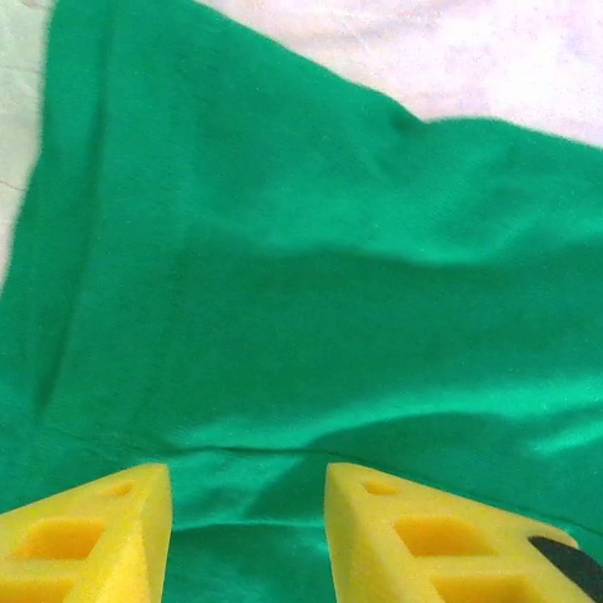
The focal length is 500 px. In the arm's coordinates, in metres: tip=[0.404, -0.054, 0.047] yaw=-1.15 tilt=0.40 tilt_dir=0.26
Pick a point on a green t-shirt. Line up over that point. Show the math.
Green t-shirt: at (327, 289)
Spot straight below the gripper: (241, 453)
Error right in the picture ≈ 0.019 m
Error up in the picture ≈ 0.036 m
Picture right, in the arm's axes = (cos(yaw), sin(yaw)) = (cos(-1.15), sin(-1.15)) = (0.408, -0.913)
Picture up, in the arm's axes = (-sin(yaw), cos(yaw)) = (0.913, 0.408)
Move = error right × picture right + error up × picture up = 0.019 × (0.408, -0.913) + 0.036 × (0.913, 0.408) = (0.041, -0.003) m
Target = tip + move = (0.404, -0.054) + (0.041, -0.003) = (0.445, -0.057) m
Distance to move = √(0.041² + (-0.003)²) = 0.041 m
Lined up already (within 0.02 m)? 0.041 ≥ 0.02, so no
